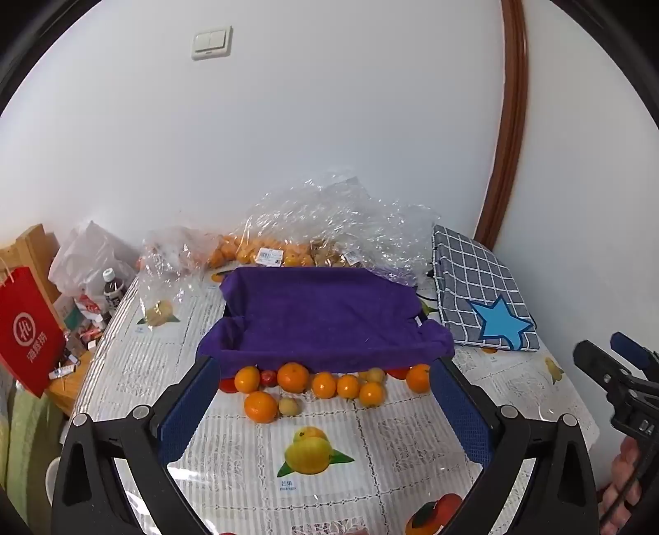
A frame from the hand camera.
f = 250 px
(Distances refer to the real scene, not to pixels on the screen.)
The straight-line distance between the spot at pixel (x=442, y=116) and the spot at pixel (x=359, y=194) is 324 millimeters.
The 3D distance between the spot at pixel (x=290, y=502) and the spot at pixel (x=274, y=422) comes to 105 millimeters.
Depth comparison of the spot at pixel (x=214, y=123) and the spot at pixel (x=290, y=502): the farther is the spot at pixel (x=214, y=123).
